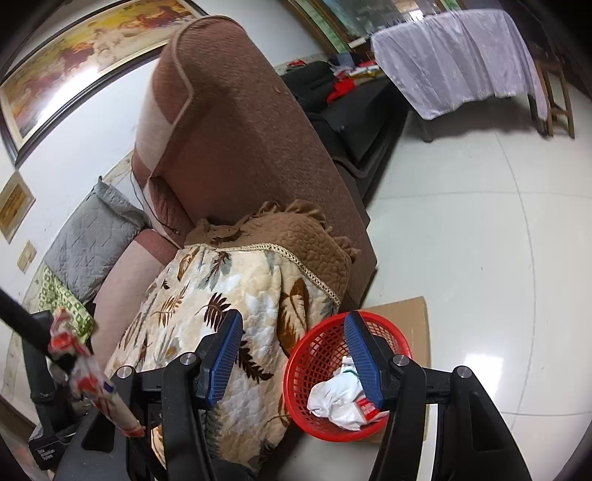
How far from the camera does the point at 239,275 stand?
430 millimetres

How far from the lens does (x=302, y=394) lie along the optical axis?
33.9 centimetres

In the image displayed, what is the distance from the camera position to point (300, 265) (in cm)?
42.9

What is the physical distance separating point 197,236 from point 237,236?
1.183ft

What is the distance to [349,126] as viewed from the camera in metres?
0.838

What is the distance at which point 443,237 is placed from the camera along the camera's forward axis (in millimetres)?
689

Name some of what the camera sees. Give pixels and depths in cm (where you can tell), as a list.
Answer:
- grey quilted cushion (89, 241)
- red snack wrapper (366, 407): 27.8 cm
- pale floor tiles (481, 241): 57.2 cm
- crumpled white knitted glove (335, 402): 29.8 cm
- tan stitched throw (307, 241): 44.5 cm

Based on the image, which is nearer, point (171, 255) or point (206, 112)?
point (206, 112)

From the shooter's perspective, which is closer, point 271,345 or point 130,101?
point 271,345

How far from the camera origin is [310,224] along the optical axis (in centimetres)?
45.6

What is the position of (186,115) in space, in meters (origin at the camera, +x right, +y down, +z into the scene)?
(-0.234, -0.310, 0.394)

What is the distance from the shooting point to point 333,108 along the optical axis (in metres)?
1.151

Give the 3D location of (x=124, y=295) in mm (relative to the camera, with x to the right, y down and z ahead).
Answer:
(-737, 170, 786)

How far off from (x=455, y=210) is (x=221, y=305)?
884 millimetres

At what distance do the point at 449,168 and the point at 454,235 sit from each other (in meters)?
0.473

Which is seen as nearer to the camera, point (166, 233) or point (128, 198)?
point (166, 233)

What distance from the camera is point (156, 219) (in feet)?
2.966

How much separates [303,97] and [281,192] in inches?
57.78
